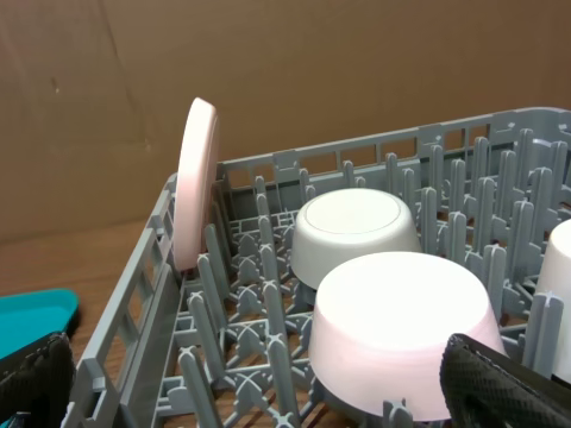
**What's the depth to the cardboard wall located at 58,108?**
55 centimeters

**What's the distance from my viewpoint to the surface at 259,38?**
53 centimeters

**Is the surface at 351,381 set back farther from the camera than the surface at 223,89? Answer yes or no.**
No

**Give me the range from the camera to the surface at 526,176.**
48 centimeters

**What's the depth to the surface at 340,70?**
56 centimeters

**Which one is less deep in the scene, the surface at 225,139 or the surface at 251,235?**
The surface at 251,235

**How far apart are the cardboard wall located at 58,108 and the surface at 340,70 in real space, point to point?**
42 centimeters

